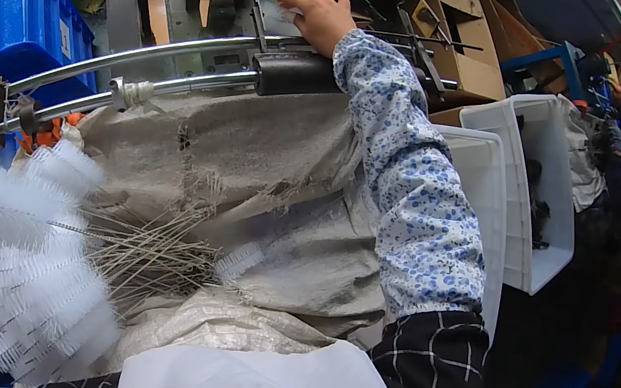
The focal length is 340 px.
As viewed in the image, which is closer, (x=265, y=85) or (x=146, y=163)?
(x=265, y=85)

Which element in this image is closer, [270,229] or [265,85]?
[265,85]

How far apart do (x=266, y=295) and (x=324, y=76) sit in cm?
29.1

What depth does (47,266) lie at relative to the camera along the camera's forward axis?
0.222m

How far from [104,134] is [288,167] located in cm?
25.9

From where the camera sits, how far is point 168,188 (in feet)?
1.349

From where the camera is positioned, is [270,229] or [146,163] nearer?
[146,163]

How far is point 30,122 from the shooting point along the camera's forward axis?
9.95 inches

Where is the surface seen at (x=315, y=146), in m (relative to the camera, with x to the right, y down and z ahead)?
(0.009, -0.069, 0.487)

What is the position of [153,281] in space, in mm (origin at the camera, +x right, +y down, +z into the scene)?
(-215, 118, 412)

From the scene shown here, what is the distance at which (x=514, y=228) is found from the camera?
897mm

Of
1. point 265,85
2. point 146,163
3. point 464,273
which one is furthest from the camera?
point 146,163

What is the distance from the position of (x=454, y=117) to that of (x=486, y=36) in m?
0.508

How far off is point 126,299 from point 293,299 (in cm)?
23.1

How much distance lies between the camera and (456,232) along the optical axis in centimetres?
27.4

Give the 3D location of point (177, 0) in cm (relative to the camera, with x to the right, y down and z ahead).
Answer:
(-16.9, -29.6, 40.8)

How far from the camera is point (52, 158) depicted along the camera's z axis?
0.263 meters

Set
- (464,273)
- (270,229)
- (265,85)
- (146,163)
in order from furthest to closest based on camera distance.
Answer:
(270,229) → (146,163) → (265,85) → (464,273)

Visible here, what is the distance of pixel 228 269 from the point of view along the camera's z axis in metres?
0.471

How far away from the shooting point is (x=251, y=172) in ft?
1.524

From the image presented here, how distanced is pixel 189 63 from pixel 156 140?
0.120 metres

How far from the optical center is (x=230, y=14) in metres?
0.396

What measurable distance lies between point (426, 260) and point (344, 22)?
0.267 m
